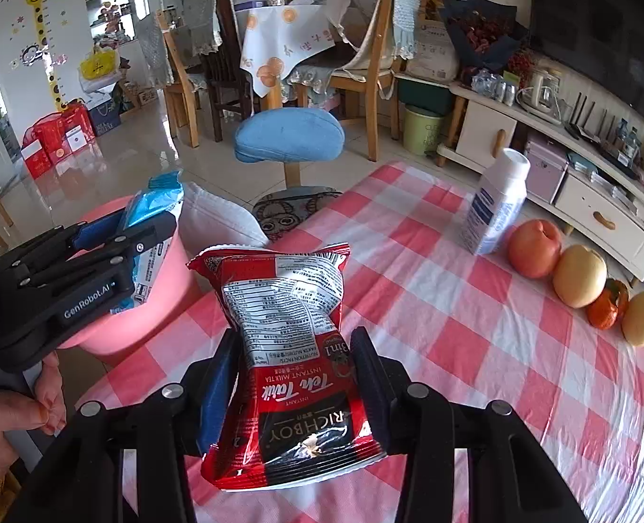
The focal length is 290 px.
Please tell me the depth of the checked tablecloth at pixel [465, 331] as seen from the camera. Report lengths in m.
0.265 m or so.
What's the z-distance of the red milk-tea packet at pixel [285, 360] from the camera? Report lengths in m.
It's roughly 0.100 m from the lens.
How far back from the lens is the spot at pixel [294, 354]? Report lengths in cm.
Close to 10.2 cm.
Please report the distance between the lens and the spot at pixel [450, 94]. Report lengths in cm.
It's about 112.9 cm away.
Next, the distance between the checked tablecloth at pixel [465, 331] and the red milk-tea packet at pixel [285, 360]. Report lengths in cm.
About 23.2 cm apart.
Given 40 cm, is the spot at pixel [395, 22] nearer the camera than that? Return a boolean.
false
